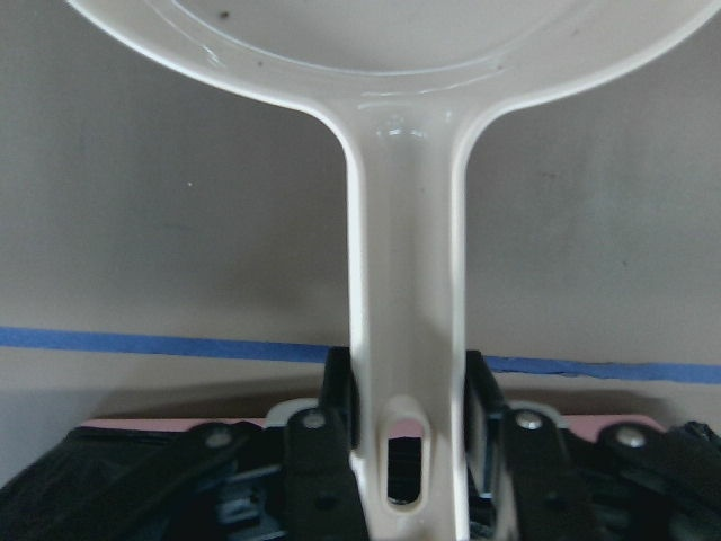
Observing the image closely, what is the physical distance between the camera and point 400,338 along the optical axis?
147 mm

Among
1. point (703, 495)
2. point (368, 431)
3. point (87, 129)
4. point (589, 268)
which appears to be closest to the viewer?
point (703, 495)

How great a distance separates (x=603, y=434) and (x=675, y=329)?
0.650 feet

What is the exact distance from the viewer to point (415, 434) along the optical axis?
150 mm

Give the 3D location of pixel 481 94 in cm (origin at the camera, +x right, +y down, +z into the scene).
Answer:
(3.2, -4.9, 14.2)

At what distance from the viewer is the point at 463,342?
0.14 metres

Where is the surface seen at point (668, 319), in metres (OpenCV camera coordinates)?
(0.156, 0.024, 0.268)

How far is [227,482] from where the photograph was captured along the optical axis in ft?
0.33

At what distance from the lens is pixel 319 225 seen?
0.25 m

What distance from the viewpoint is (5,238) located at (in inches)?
9.49

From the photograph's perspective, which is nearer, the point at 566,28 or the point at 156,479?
the point at 156,479

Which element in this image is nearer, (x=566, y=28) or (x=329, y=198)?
(x=566, y=28)

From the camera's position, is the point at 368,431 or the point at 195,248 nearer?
the point at 368,431

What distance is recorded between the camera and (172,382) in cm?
26.0

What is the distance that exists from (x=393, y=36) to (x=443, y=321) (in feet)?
0.30

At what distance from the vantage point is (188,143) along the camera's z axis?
0.24 meters

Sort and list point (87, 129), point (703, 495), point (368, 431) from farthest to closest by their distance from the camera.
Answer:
point (87, 129) > point (368, 431) > point (703, 495)

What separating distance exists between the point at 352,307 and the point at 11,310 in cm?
19.3

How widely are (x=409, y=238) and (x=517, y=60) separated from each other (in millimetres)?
61

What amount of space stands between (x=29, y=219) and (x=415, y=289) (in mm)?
195

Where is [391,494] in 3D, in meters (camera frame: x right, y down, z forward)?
(0.008, 0.065, 0.153)

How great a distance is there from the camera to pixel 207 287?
0.25 m

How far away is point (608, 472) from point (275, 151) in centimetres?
19.0
